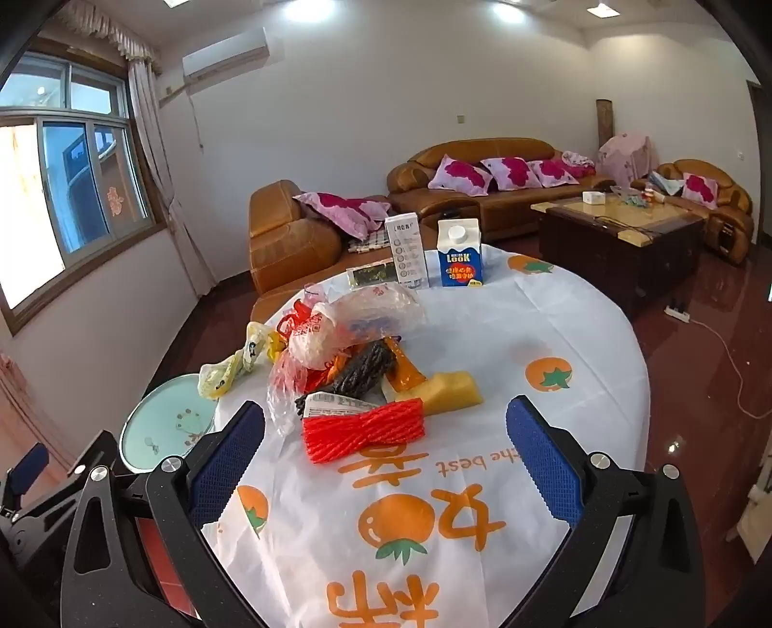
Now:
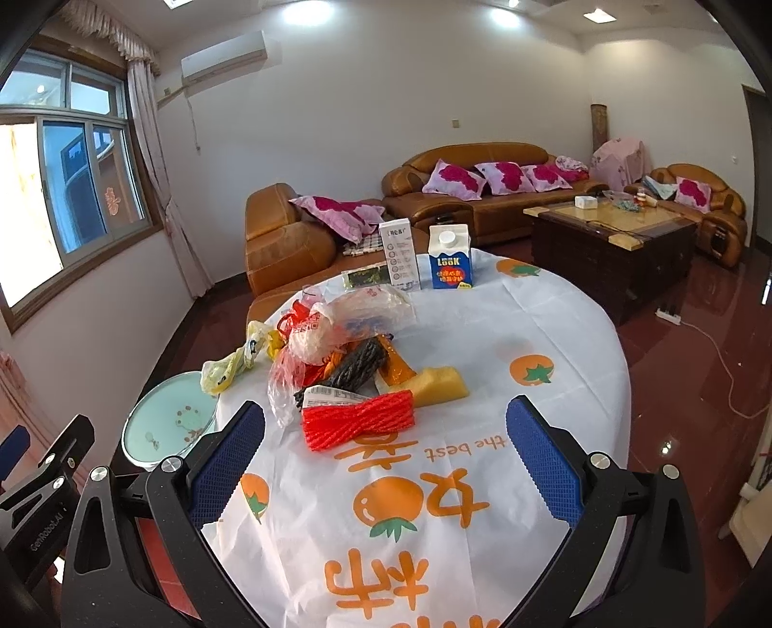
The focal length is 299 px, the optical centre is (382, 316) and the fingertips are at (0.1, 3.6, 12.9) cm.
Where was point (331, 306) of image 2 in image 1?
[334, 307]
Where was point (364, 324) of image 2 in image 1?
[369, 325]
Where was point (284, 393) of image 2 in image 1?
[284, 400]
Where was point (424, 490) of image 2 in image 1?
[436, 509]
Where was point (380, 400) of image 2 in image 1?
[387, 410]
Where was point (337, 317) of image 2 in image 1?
[340, 318]
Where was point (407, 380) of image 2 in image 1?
[417, 386]
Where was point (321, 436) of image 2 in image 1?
[323, 448]
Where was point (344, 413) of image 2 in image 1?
[349, 424]
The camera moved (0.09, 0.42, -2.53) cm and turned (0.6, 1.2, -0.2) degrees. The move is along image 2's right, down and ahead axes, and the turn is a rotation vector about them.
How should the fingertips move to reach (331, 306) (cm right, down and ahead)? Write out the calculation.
Match in image 1: (334, 307)
Lens distortion: small
Without the rotation = (334, 307) rotated by (-0.6, -1.2, 0.2) degrees = (328, 310)
Parallax in y = 310 − 306 = 4 px, too small to triangulate
Depth by eye ≈ 33.0 cm
Right of the camera = (x − centre x) × depth / focal length = (331 − 382) × 33.0 / 299 = -5.6 cm
Down from the camera = (y − centre y) × depth / focal length = (306 − 316) × 33.0 / 299 = -1.1 cm
Offset = (right, down, depth) − fingertips = (-5.6, -1.1, 33.0) − (0.1, 3.6, 12.9) = (-5.7, -4.7, 20.1) cm
Between the fingers? no
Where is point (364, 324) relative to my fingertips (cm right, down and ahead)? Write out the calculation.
Match in image 1: (369, 325)
Lens distortion: small
Without the rotation = (369, 325) rotated by (-0.6, -1.2, 0.2) degrees = (363, 328)
Parallax in y = 328 − 324 = 4 px, too small to triangulate
Depth by eye ≈ 35.0 cm
Right of the camera = (x − centre x) × depth / focal length = (364 − 382) × 35.0 / 299 = -2.1 cm
Down from the camera = (y − centre y) × depth / focal length = (324 − 316) × 35.0 / 299 = 0.9 cm
Offset = (right, down, depth) − fingertips = (-2.1, 0.9, 35.0) − (0.1, 3.6, 12.9) = (-2.2, -2.7, 22.1) cm
Between the fingers? no
